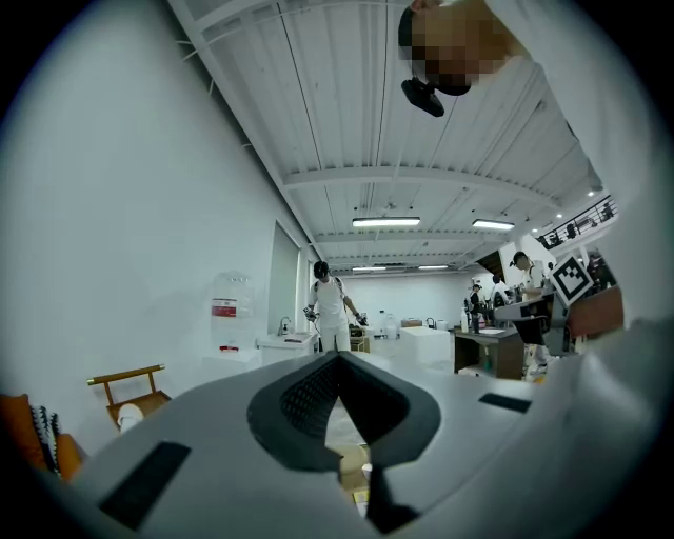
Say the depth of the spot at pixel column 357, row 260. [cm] 482.1cm.
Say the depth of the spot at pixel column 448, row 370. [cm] 221.4cm.
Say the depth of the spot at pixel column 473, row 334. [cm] 145.3cm.
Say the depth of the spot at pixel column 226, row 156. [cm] 112.2cm.
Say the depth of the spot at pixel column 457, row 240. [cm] 362.9cm.
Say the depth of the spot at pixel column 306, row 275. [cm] 393.6cm.
